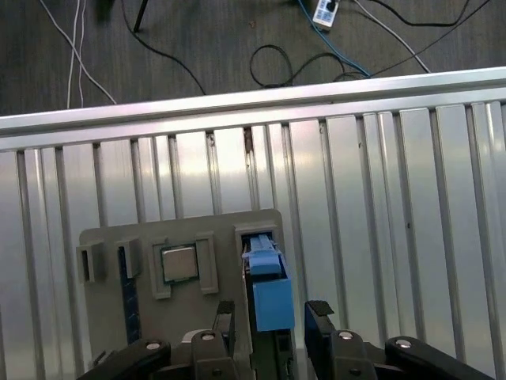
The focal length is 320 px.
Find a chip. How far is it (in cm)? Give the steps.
Position in the image: (179, 264)
Opposite edges: (178, 247), (181, 281)
Size in the image = √((181 − 178)² + (281 − 247)²) = 34 px
Physical size ≈ 3.4 cm
Depth = focal length × physical size ÷ size in the image = 320 × 3.4 ÷ 34 = 32.0 cm
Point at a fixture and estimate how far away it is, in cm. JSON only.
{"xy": [99, 316], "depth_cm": 31.6}
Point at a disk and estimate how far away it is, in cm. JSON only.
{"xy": [265, 265], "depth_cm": 16.6}
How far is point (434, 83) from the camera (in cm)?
33.1
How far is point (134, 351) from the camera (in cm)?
10.5
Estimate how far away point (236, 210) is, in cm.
32.7
